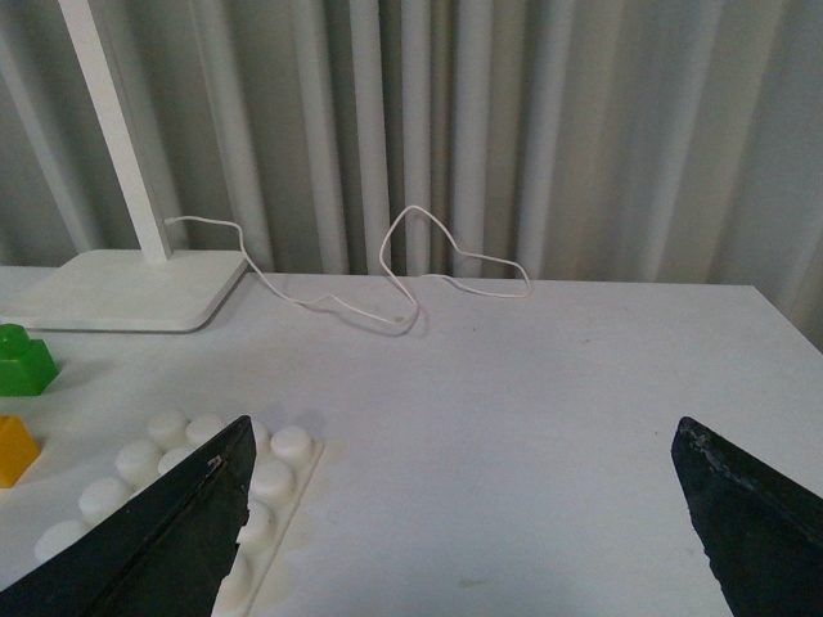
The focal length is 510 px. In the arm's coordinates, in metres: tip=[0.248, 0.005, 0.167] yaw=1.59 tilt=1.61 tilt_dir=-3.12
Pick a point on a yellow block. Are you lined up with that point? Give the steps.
Yellow block: pixel (18, 449)
Spot straight below the gripper: below the picture
Error right in the picture: about -0.285 m
Error up in the picture: about 0.188 m
Picture right, in the arm's axes = (cos(yaw), sin(yaw)) = (cos(1.59), sin(1.59)) = (-0.019, 1.000)
Picture up, in the arm's axes = (-sin(yaw), cos(yaw)) = (-1.000, -0.019)
Move = error right * picture right + error up * picture up = -0.285 * (-0.019, 1.000) + 0.188 * (-1.000, -0.019) = (-0.183, -0.289) m
Goal = tip + move = (0.248, 0.005) + (-0.183, -0.289) = (0.065, -0.284) m
Distance to move = sqrt((-0.183)^2 + (-0.289)^2) = 0.342 m
Lined up (within 0.02 m)? 0.342 >= 0.02, so no
